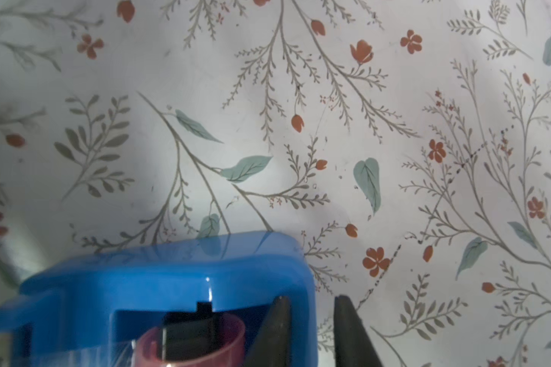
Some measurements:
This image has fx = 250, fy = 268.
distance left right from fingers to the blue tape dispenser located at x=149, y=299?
0.061 m to the left.
